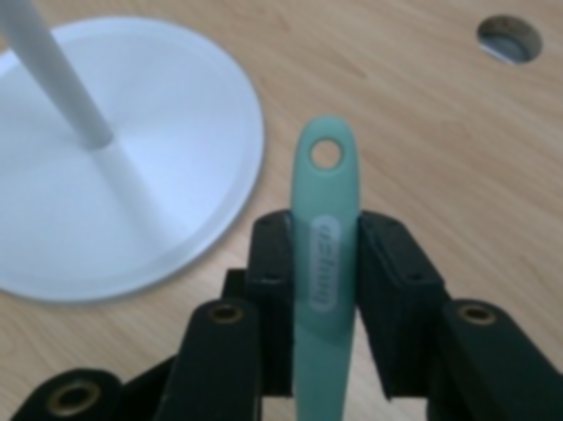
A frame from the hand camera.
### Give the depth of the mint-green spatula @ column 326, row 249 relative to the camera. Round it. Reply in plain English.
The camera's distance to the mint-green spatula @ column 326, row 249 comes out to 10cm.

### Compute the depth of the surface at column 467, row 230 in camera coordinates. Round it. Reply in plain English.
The z-distance from the camera to the surface at column 467, row 230 is 26cm.

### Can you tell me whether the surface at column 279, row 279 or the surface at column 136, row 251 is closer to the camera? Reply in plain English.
Of the surface at column 279, row 279 and the surface at column 136, row 251, nearest the camera position is the surface at column 279, row 279.

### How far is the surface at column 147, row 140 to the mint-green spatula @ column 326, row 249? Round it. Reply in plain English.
The segment joining the surface at column 147, row 140 and the mint-green spatula @ column 326, row 249 has a length of 20cm.

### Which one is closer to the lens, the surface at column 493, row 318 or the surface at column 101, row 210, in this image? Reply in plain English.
From the camera's viewpoint, the closer of the surface at column 493, row 318 and the surface at column 101, row 210 is the surface at column 493, row 318.

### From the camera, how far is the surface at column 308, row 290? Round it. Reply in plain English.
The camera is separated from the surface at column 308, row 290 by 11cm.

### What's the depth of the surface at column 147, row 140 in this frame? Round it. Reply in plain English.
In this image, the depth of the surface at column 147, row 140 is roughly 27cm.

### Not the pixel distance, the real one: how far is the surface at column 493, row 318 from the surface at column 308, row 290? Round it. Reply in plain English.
The 3D distance between the surface at column 493, row 318 and the surface at column 308, row 290 comes to 5cm.

